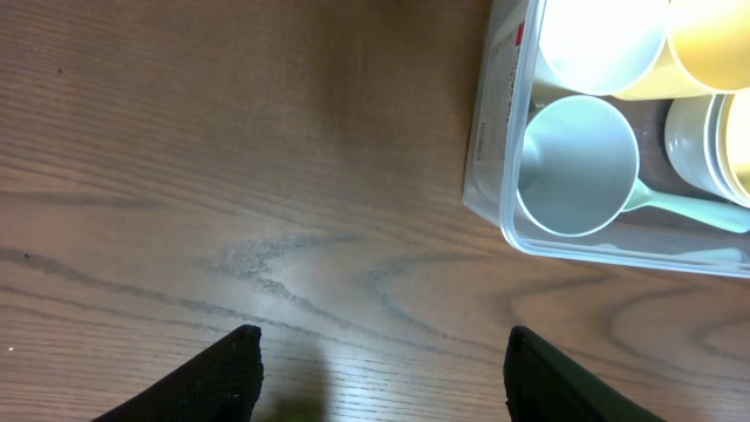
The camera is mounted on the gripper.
[request] What left-right shift would put the TCP in line with the yellow cup @ [701, 66] in millimetres? No need to be exact.
[reply] 194 to the right
[request] From what the wrist cam shows, up or down to be dead-on the yellow cup @ [701, 66]?
[reply] up
[request] Report the distance the yellow cup @ [701, 66] lies ahead of the fingertips along the gripper's heading. Answer in millimetres. No need to be exact. Number only.
[reply] 171
